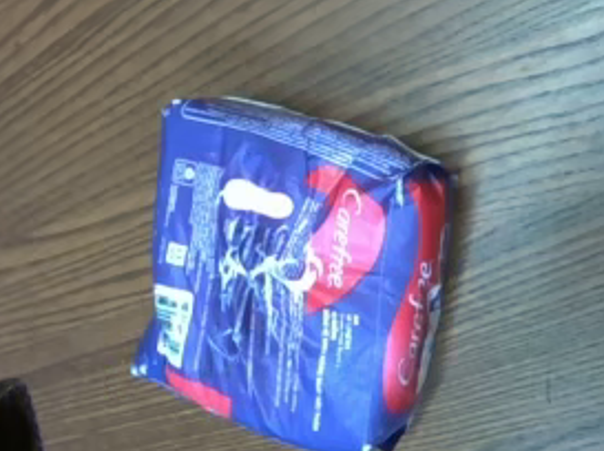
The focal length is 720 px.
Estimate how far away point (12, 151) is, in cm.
40.2
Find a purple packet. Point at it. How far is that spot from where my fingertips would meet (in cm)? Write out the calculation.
Where the fingertips would meet: pixel (379, 422), depth ~ 9.5 cm
Purple packet: pixel (302, 231), depth ~ 27.3 cm
Ahead = object depth - fingertip depth = 27.3 - 9.5 = 17.8 cm
Right of the fingertips ~ -3.0 cm
Down from the fingertips ~ -0.7 cm
Total distance = sqrt(ahead**2 + right**2 + down**2) = sqrt(17.8**2 + (-3.0)**2 + (-0.7)**2) = 18.1 cm
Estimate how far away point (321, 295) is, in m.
0.271
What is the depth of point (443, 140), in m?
0.316
